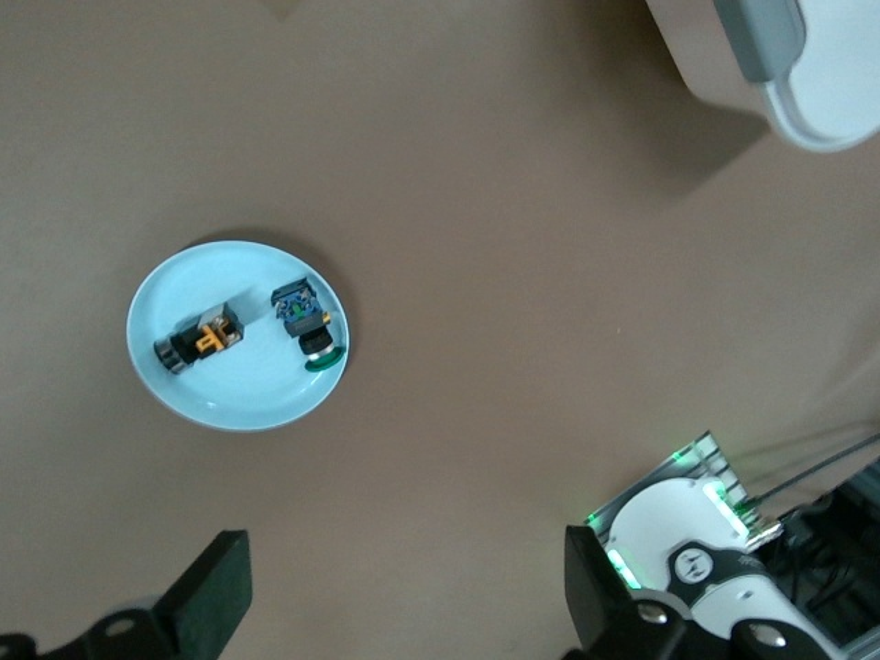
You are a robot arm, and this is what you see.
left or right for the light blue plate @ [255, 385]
Easy: left.
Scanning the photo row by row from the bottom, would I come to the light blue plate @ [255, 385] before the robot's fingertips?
No.
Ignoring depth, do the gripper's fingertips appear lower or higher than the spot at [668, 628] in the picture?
In the picture, the gripper's fingertips appear higher than the spot at [668, 628].
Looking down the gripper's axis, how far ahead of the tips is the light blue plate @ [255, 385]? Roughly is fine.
Approx. 34 centimetres.
